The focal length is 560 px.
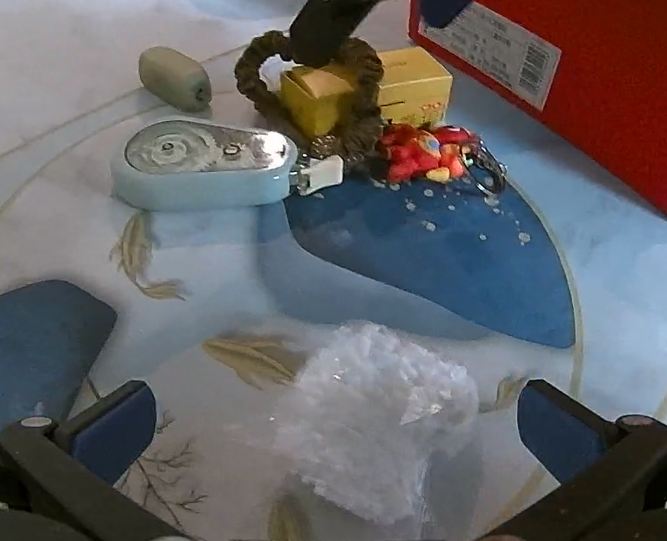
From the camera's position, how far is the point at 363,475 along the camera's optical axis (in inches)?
5.99

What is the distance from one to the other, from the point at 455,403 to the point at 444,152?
0.12 m

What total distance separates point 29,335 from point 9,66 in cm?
22.3

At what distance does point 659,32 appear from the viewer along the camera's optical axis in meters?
0.20

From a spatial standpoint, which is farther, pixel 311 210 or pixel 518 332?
pixel 311 210

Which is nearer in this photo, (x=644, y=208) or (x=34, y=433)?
(x=34, y=433)

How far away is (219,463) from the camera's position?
0.16 m

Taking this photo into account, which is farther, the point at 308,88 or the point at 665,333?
the point at 308,88

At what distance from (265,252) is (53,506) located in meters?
0.15

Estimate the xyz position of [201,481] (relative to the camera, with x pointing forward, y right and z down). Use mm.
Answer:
(155, -39, 63)

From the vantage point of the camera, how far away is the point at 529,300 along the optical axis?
0.665 ft

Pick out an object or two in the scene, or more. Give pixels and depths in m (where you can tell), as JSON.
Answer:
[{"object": "crumpled clear plastic bag", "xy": [382, 412]}, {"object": "open red box", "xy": [607, 67], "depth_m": 0.228}, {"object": "red toy keychain", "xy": [427, 149], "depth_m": 0.234}, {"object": "small yellow box", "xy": [408, 89], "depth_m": 0.243}, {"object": "brown scrunchie", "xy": [250, 74], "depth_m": 0.245}, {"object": "light blue tape dispenser", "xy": [201, 164], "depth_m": 0.215}]

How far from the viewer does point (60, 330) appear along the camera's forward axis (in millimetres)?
185

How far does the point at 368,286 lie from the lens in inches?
8.05

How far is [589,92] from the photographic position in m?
0.24

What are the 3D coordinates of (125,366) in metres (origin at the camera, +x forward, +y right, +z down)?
(0.178, -0.070, 0.033)

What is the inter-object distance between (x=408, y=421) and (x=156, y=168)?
137 mm

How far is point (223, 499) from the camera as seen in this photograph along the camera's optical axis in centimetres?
15.2
